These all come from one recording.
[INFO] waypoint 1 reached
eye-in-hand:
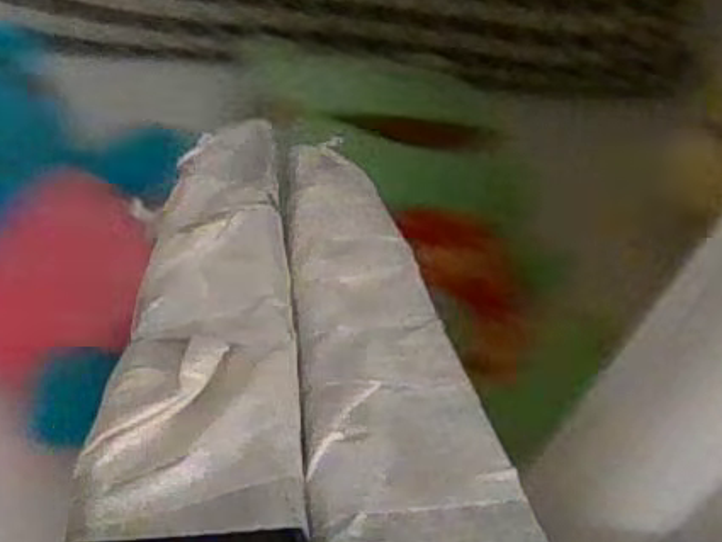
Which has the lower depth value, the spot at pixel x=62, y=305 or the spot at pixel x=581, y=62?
spot at pixel x=62, y=305
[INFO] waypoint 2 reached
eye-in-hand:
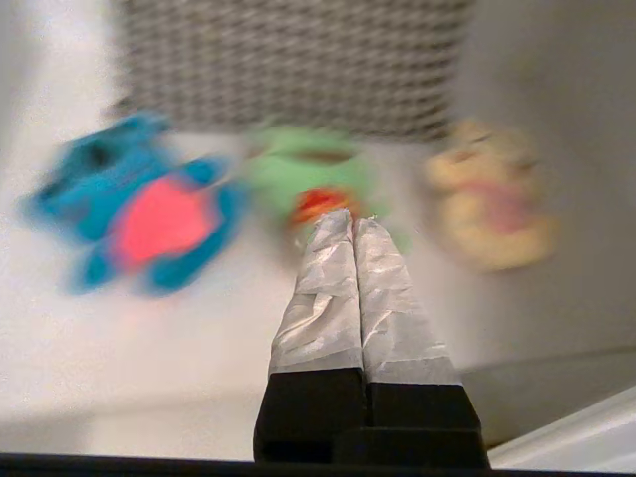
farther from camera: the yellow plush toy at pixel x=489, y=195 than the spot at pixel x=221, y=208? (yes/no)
Yes
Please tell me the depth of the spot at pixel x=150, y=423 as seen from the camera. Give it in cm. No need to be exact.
31
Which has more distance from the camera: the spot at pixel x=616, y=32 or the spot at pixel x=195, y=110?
spot at pixel x=616, y=32
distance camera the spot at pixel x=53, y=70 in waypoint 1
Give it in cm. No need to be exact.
53
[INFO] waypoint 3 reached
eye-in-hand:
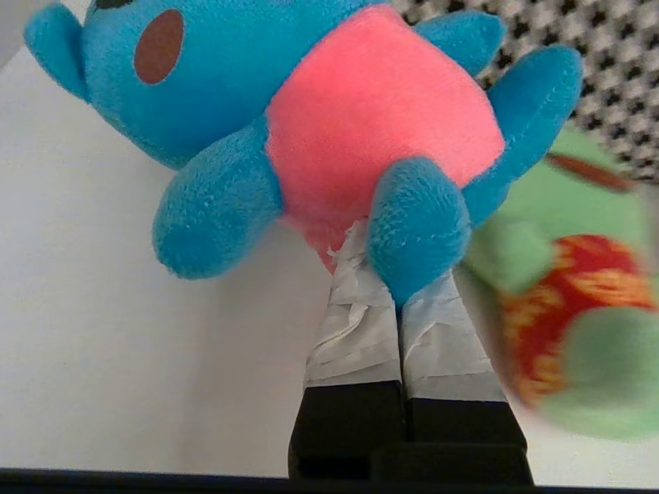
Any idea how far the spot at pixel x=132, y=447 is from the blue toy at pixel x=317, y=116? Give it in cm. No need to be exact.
13
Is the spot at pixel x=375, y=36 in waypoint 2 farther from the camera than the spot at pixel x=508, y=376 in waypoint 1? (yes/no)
Yes
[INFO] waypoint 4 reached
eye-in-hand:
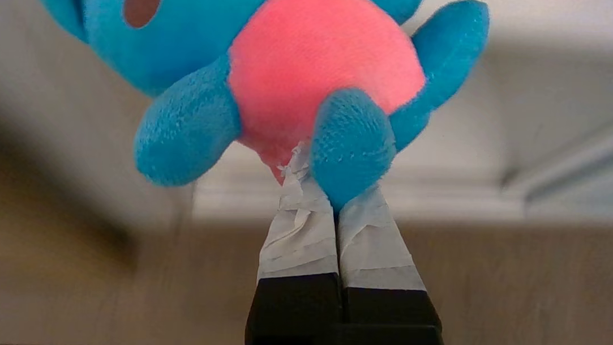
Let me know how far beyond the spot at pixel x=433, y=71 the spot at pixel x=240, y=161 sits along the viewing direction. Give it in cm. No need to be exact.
67
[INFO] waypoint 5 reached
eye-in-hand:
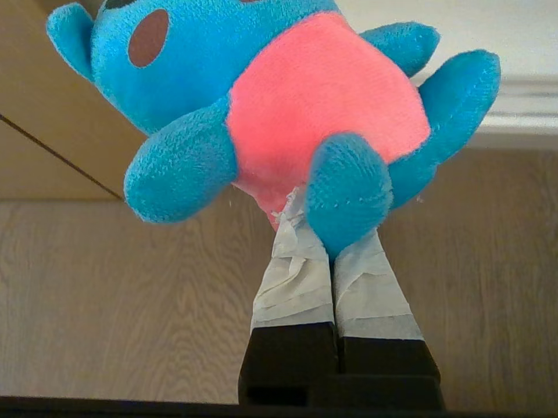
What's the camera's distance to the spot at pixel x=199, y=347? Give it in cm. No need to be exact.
63
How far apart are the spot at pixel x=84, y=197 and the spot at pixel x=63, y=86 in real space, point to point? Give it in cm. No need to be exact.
36
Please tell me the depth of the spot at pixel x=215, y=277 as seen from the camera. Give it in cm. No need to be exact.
66
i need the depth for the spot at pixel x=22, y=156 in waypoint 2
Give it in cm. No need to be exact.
43
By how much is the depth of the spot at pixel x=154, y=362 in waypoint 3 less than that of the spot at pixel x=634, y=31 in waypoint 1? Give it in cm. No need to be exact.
42
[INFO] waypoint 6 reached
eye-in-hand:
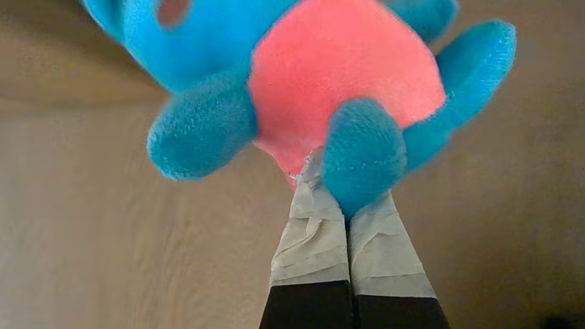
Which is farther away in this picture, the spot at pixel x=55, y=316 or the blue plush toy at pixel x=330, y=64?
spot at pixel x=55, y=316
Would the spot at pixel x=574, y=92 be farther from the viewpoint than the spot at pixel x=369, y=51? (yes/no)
Yes
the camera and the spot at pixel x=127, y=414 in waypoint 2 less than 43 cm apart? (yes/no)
Yes
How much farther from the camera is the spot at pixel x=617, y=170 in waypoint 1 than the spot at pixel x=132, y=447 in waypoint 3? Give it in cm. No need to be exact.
42
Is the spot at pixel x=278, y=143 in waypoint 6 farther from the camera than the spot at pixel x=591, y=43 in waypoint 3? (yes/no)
No
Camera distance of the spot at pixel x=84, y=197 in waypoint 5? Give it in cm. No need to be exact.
69
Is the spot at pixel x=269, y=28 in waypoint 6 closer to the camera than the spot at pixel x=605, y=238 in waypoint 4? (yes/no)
Yes
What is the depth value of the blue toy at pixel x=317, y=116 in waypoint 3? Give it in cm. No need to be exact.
13
